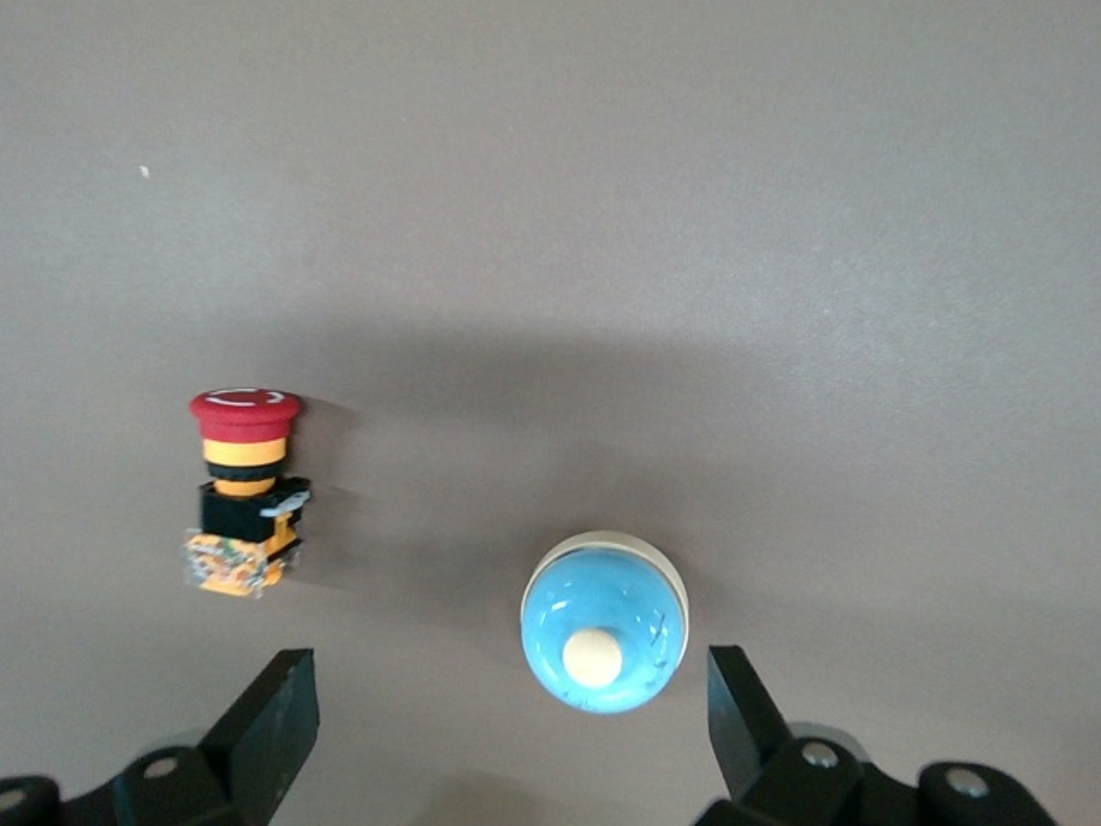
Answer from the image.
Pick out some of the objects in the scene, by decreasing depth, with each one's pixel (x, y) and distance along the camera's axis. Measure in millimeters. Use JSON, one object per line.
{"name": "red emergency stop button", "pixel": [224, 415], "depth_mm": 243}
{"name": "blue dome push button", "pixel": [604, 623], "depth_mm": 225}

